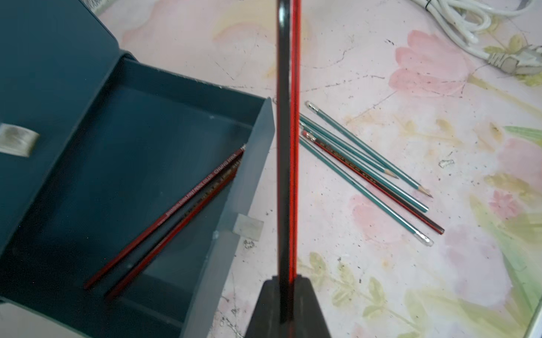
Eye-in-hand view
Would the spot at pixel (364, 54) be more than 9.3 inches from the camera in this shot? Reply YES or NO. YES
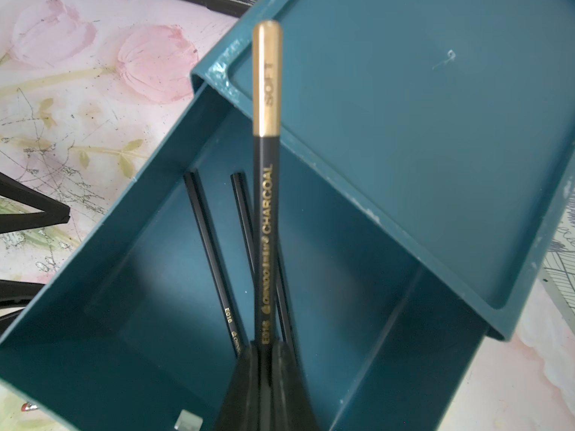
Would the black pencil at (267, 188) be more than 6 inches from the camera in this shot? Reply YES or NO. NO
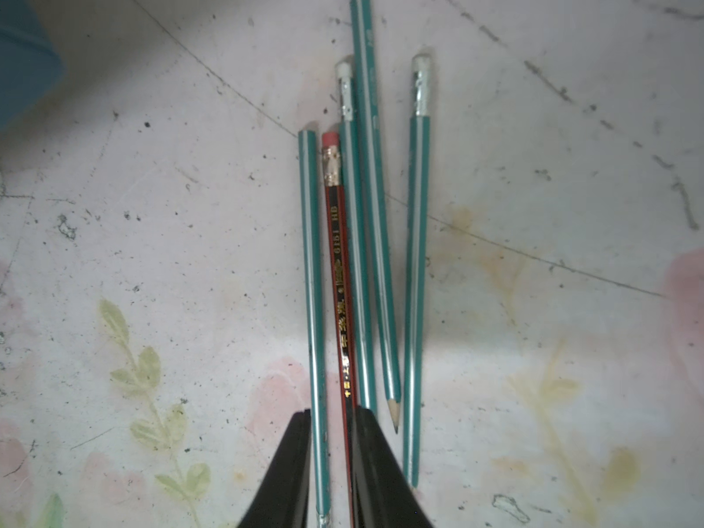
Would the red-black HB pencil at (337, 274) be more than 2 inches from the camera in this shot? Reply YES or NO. YES
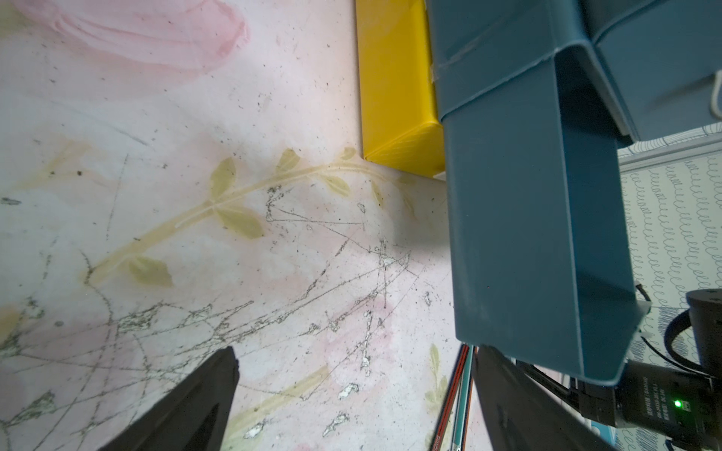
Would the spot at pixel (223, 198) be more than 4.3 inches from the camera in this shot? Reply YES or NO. YES
